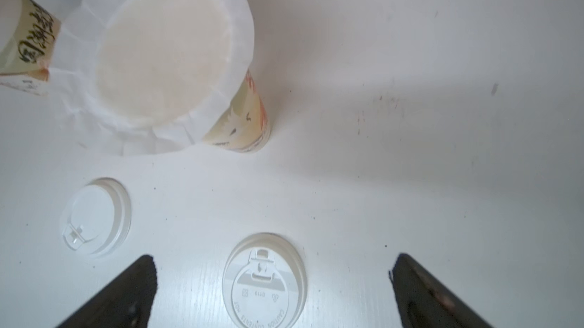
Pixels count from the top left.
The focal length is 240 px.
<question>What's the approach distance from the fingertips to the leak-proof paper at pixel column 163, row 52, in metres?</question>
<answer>It's 0.080 metres.</answer>
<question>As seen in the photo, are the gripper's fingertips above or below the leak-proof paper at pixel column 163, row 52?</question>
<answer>In the photo, the gripper's fingertips are below the leak-proof paper at pixel column 163, row 52.</answer>
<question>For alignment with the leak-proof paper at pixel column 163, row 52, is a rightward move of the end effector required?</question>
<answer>no</answer>
